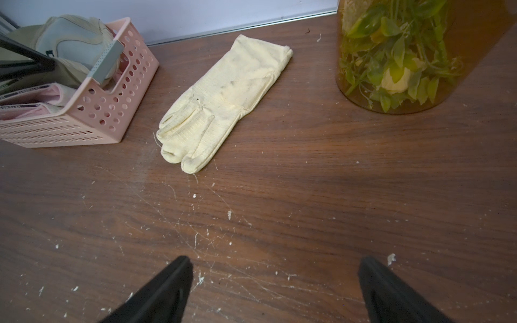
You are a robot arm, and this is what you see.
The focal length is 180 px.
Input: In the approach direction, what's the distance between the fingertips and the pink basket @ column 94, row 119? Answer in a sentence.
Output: To be level with the pink basket @ column 94, row 119, the gripper must still advance 216 millimeters.
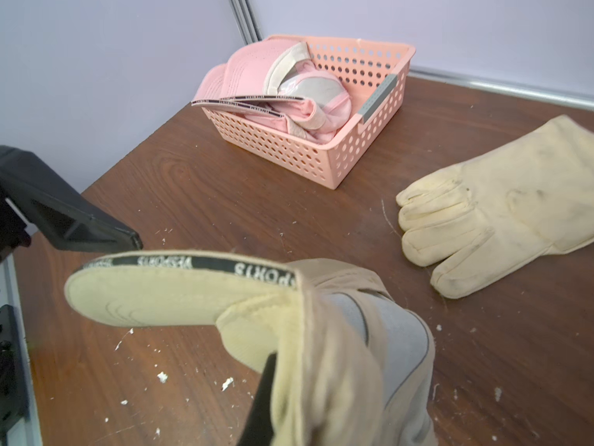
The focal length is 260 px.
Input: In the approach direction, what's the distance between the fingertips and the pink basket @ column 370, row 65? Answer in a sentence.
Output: To be level with the pink basket @ column 370, row 65, the gripper must still advance 414 millimeters.
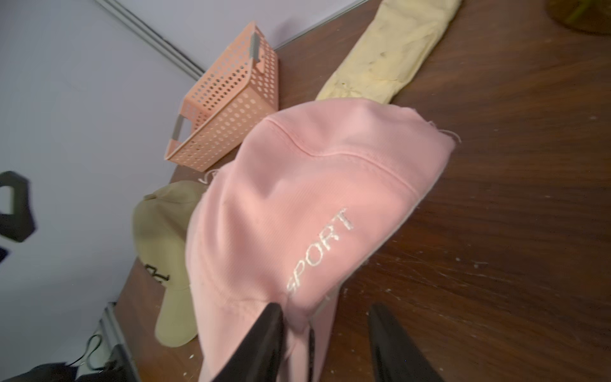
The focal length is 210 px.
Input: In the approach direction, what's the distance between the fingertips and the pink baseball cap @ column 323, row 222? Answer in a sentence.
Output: To be level with the pink baseball cap @ column 323, row 222, the gripper must still advance 15 millimeters.
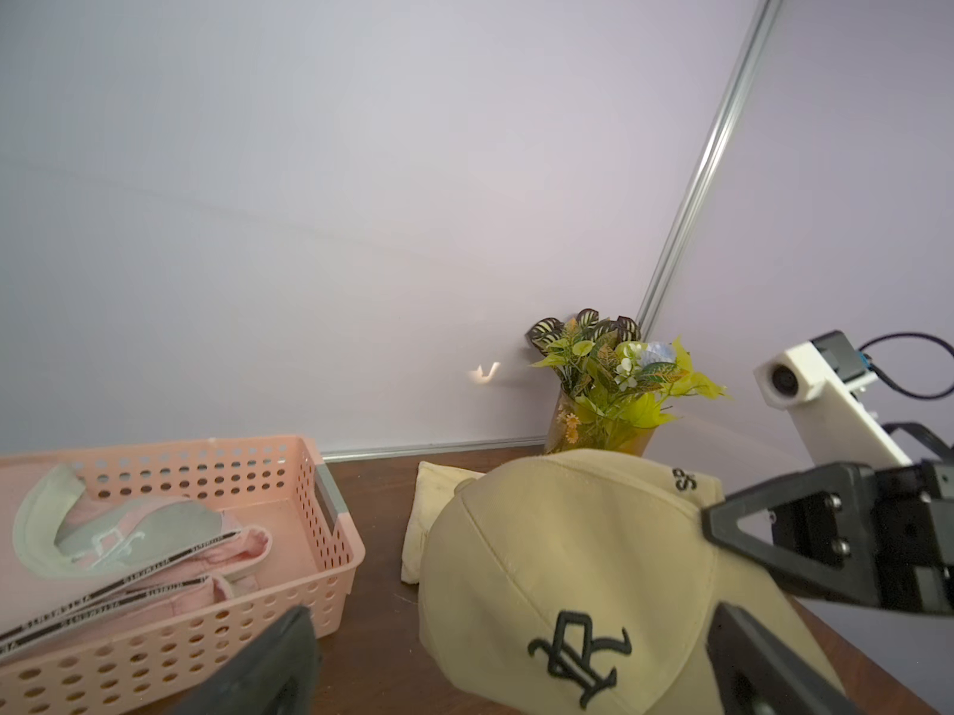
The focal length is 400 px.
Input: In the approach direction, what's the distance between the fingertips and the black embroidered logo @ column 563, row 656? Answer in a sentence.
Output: To be level with the black embroidered logo @ column 563, row 656, the gripper must still advance 52 millimeters.
